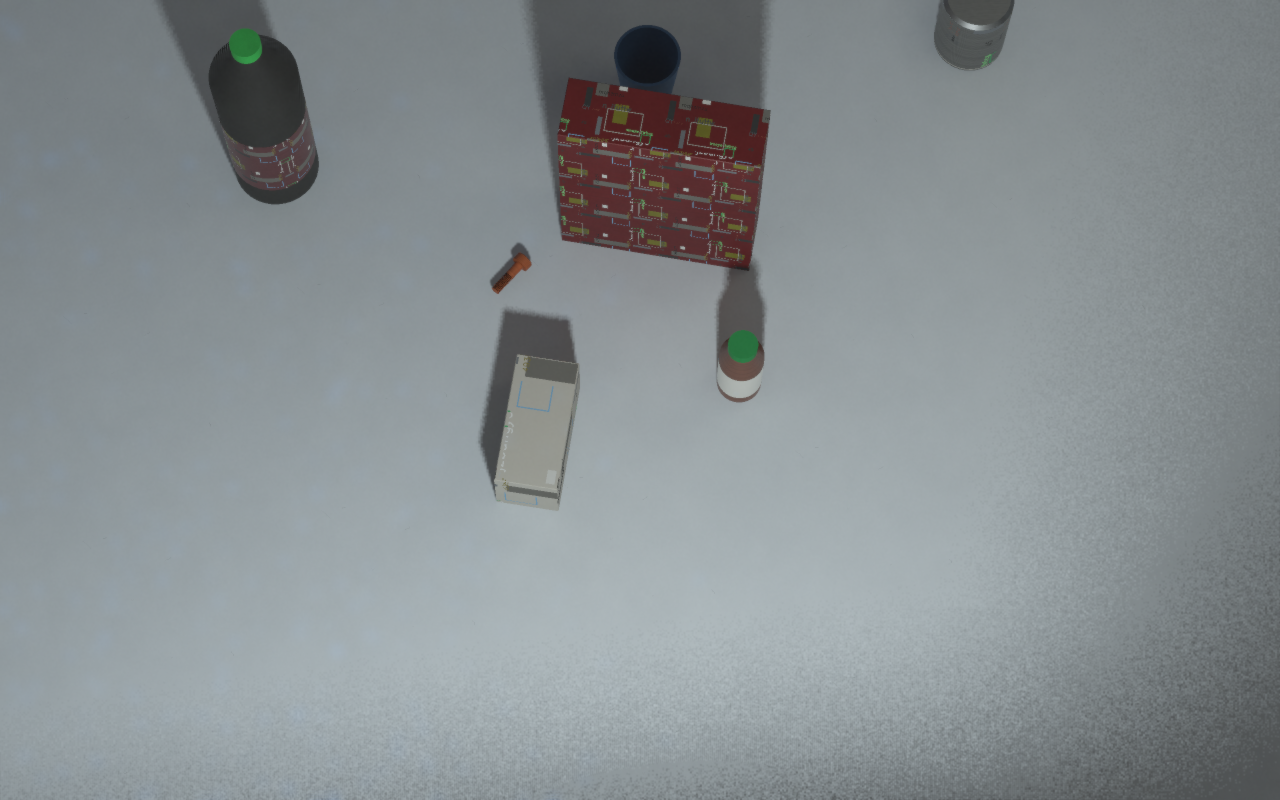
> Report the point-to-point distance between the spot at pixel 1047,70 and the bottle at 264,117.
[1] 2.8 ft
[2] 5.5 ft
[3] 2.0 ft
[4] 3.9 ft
1
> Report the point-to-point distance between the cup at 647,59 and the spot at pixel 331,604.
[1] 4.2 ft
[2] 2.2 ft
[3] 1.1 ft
2
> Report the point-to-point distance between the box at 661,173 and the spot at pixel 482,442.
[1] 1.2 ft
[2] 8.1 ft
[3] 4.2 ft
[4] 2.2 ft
1
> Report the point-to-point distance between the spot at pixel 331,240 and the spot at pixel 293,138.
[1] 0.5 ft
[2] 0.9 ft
1
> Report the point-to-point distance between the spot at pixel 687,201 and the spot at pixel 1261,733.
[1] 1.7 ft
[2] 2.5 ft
2
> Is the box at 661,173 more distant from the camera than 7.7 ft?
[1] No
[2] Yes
2
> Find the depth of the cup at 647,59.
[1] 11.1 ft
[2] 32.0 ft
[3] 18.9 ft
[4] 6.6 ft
1
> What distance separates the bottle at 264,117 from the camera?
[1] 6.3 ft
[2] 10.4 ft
2
